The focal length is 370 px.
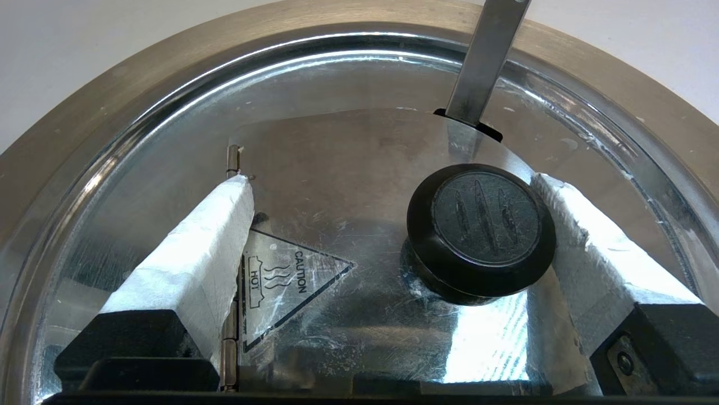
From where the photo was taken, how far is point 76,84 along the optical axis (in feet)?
0.535

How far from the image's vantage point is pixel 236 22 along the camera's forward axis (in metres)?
0.172

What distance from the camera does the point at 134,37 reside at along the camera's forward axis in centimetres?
17.9

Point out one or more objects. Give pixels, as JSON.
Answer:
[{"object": "thin ladle handle", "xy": [483, 55]}, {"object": "bronze-toned ring", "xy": [101, 96]}, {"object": "small CAUTION HOT triangle", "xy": [281, 282]}, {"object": "stainless lid", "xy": [348, 169]}]

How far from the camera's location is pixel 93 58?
172 mm
